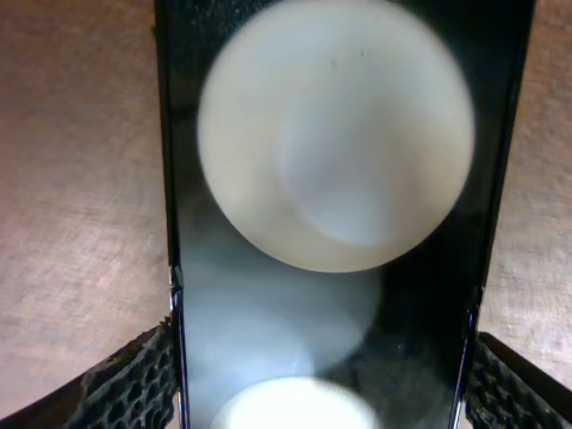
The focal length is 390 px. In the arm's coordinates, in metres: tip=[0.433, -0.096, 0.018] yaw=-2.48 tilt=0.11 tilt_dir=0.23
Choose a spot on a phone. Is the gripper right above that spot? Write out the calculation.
Phone: pixel (366, 343)
Where the gripper would land: (326, 342)
Error right in the picture ≈ 0.011 m
Error up in the picture ≈ -0.001 m
Picture right, in the arm's axes = (cos(yaw), sin(yaw)) = (cos(-2.48), sin(-2.48)) = (-0.789, -0.614)
Picture up, in the arm's axes = (-sin(yaw), cos(yaw)) = (0.614, -0.789)
Move = error right · picture right + error up · picture up = 0.011 · (-0.789, -0.614) + (-0.001) · (0.614, -0.789) = (-0.009, -0.006) m
Goal = tip + move = (0.433, -0.096) + (-0.009, -0.006) = (0.424, -0.102) m
Length of the move = √((-0.009)² + (-0.006)²) = 0.011 m
Lined up (within 0.02 m)? 0.011 < 0.02, so yes
